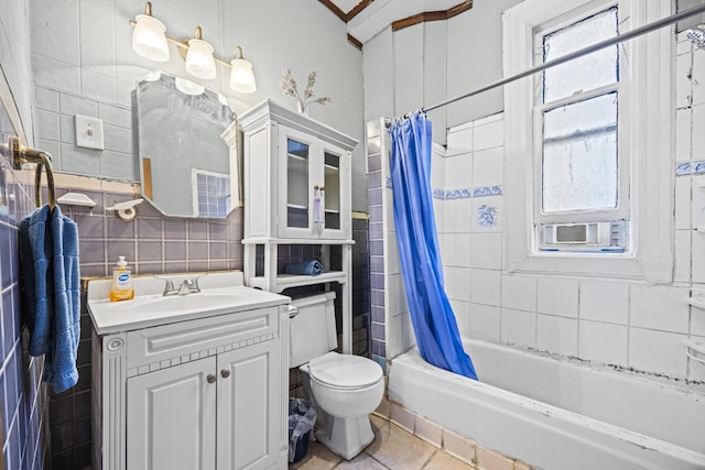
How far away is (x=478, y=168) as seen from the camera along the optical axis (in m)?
2.10

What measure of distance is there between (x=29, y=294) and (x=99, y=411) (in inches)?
21.1

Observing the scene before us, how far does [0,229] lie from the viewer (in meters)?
0.47

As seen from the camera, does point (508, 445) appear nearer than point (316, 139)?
Yes

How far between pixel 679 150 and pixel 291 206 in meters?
1.97

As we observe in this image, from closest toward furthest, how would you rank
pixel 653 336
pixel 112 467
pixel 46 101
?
pixel 112 467 < pixel 46 101 < pixel 653 336

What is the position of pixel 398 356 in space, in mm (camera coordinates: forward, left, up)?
(1835, -285, -755)

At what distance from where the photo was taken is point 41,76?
1.14 m

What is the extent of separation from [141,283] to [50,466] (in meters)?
0.73

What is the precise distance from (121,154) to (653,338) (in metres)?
2.73

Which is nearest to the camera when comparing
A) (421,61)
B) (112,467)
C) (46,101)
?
(112,467)

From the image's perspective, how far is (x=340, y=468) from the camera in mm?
1413

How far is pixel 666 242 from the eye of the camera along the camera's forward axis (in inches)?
58.2

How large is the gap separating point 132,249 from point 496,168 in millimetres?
2161

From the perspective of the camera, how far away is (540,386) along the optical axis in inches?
69.5

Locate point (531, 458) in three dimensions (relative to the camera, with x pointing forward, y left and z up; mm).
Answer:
(1269, -771, -963)

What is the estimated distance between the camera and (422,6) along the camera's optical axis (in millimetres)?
2176

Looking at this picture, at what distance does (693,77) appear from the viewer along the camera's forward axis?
142 centimetres

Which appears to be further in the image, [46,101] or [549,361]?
[549,361]

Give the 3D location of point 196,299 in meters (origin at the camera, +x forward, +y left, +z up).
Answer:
(1.35, 0.72, -0.30)

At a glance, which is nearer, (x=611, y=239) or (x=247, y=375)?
(x=247, y=375)

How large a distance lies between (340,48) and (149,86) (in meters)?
1.52

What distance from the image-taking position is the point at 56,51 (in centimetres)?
117
